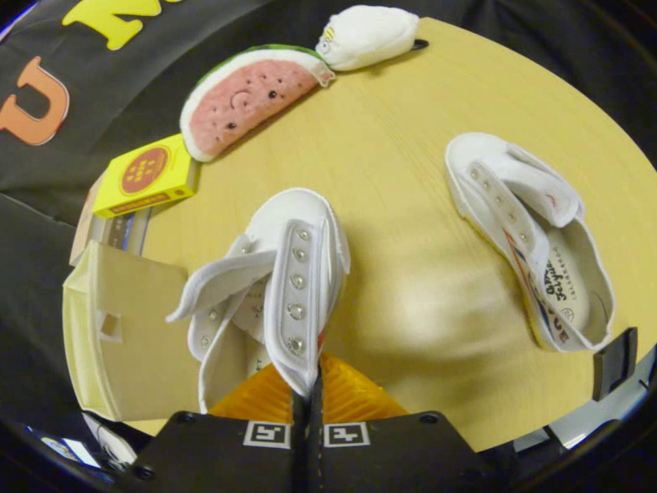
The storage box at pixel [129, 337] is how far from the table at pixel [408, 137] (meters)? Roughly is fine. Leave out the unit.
0.44
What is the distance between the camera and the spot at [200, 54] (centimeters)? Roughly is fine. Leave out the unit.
44
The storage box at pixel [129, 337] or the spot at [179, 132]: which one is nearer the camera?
storage box at pixel [129, 337]
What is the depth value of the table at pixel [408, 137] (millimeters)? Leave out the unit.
304
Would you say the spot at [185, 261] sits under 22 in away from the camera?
Yep.
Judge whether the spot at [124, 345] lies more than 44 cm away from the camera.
Nope.
